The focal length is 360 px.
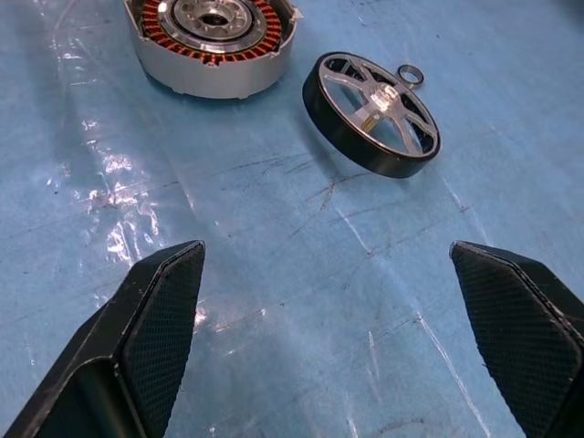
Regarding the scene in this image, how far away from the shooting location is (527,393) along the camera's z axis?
0.239 feet

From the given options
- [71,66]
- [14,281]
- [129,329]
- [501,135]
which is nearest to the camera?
[129,329]

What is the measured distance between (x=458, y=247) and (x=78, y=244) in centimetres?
14.8

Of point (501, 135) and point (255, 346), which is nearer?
point (255, 346)

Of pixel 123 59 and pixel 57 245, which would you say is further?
pixel 123 59

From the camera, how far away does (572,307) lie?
0.07 meters

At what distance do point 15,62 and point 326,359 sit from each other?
22.0cm

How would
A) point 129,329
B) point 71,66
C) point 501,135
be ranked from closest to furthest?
point 129,329 → point 71,66 → point 501,135

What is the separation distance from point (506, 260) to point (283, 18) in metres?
0.19

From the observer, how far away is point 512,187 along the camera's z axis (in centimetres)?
22.1

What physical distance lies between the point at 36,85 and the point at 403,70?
22.7 cm

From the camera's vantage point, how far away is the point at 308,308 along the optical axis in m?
0.16

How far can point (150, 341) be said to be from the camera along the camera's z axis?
67 millimetres

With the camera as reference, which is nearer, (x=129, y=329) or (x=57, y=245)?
(x=129, y=329)

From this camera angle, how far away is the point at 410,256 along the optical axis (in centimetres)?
18.3

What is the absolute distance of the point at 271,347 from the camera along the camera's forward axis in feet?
0.49

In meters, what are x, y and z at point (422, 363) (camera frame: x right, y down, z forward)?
(0.060, 0.064, 0.158)

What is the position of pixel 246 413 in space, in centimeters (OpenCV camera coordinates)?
(-1.6, 7.4, 13.6)

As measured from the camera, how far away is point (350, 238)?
181 mm

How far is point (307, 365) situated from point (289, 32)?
0.17 meters

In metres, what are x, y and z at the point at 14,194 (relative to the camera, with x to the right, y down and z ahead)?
(-0.122, -0.011, 0.157)

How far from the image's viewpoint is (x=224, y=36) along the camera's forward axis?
18.8cm

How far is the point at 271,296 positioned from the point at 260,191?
0.06 metres
